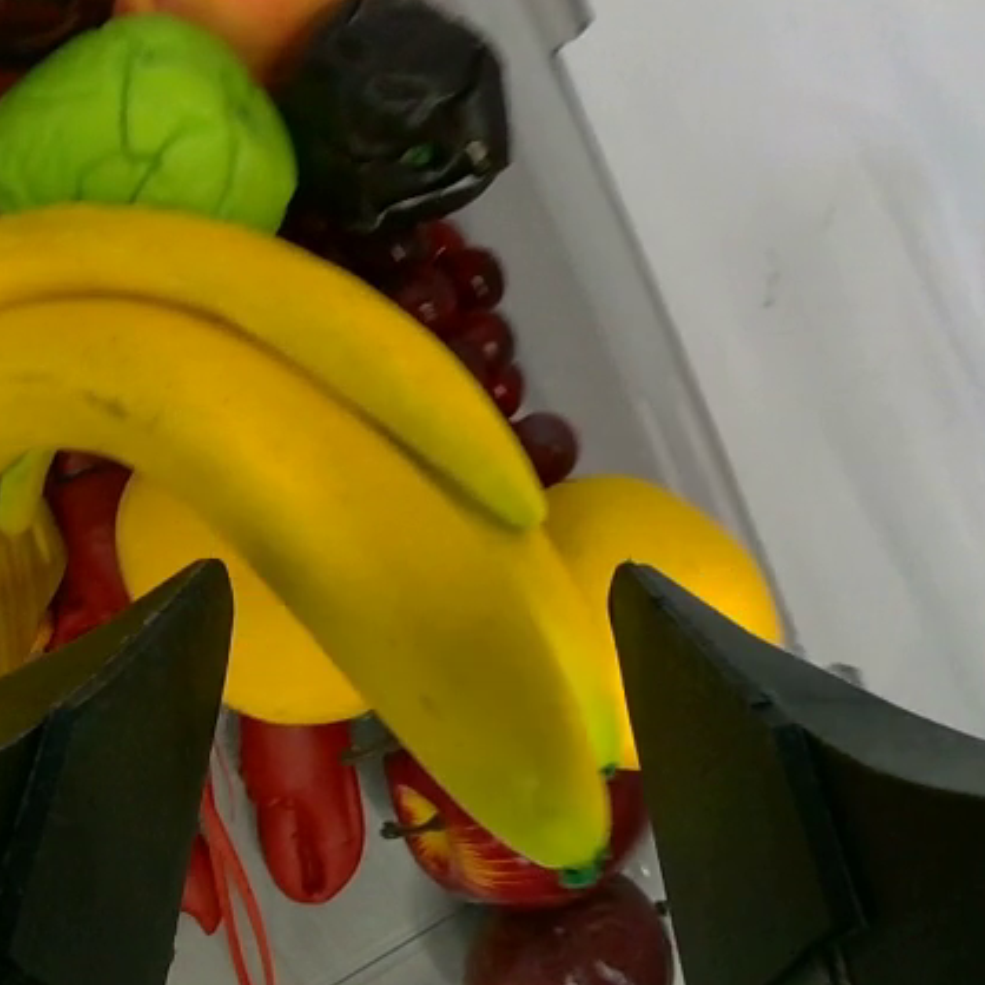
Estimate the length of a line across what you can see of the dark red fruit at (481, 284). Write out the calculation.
True size ~ 1.9 cm
Endpoints: (462, 249), (494, 307)
Size in the image = sqrt((494 - 462)**2 + (307 - 249)**2) = 66 px
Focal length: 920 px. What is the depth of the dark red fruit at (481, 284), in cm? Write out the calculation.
Distance from the camera = focal length * true size / size in the image = 920 * 1.9 / 66 = 26.5 cm
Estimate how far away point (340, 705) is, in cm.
22.3
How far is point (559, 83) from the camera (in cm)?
33.7
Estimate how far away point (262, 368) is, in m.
0.157
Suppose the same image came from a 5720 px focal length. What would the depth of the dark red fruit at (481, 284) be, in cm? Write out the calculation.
Distance from the camera = focal length * true size / size in the image = 5720 * 1.9 / 66 = 164.7 cm
